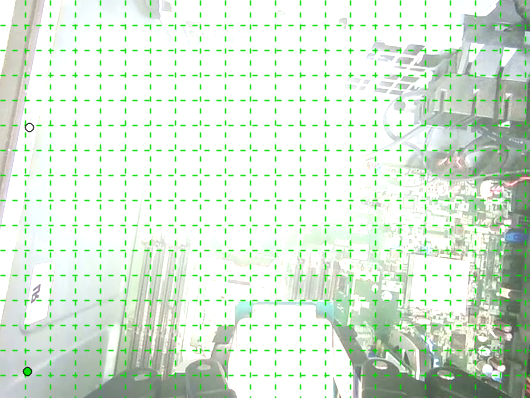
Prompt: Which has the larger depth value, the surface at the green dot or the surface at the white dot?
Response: The surface at the green dot

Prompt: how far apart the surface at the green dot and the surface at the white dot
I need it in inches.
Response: 4.9 inches

